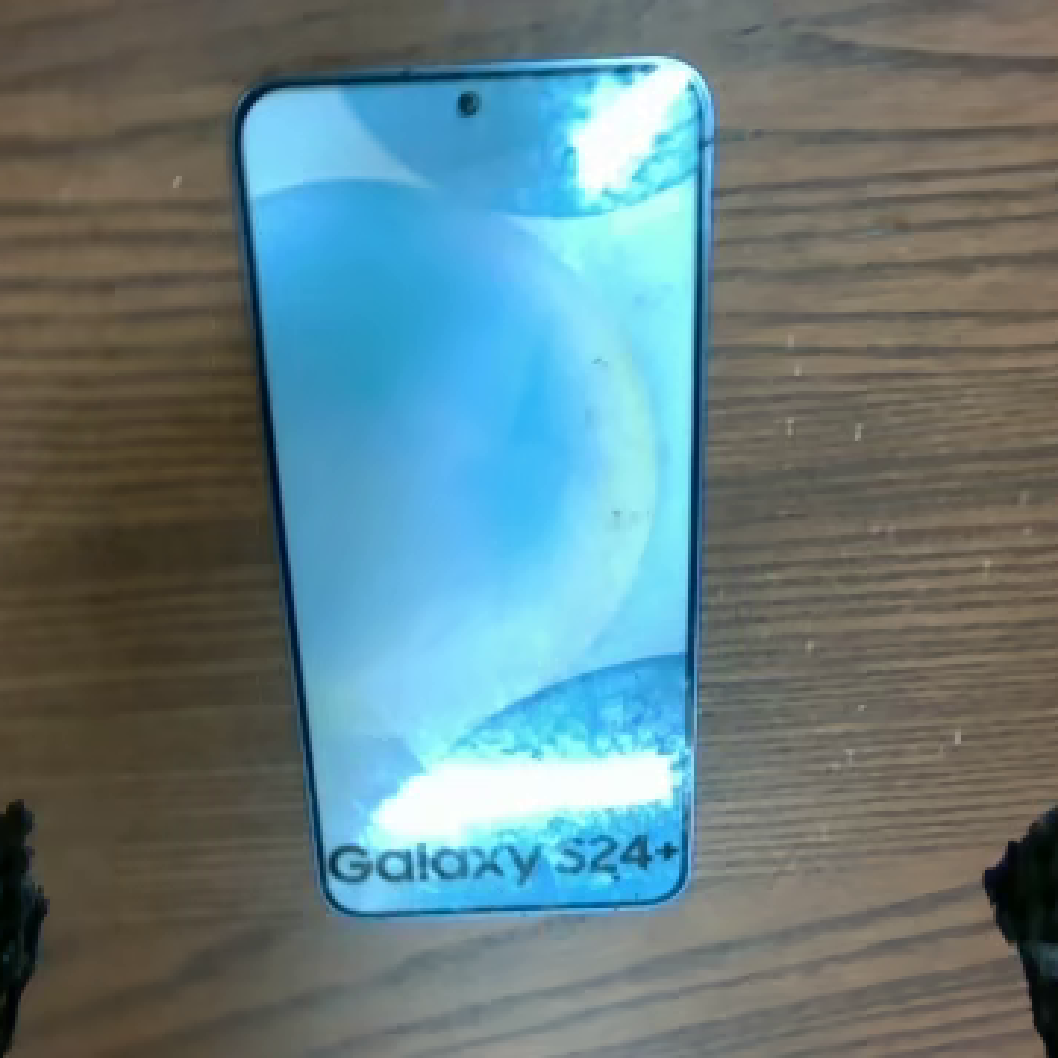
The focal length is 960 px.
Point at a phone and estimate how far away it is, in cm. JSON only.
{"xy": [474, 195], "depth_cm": 15.1}
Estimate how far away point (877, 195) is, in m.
0.16
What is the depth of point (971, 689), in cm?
19.1
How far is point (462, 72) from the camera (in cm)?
14.6
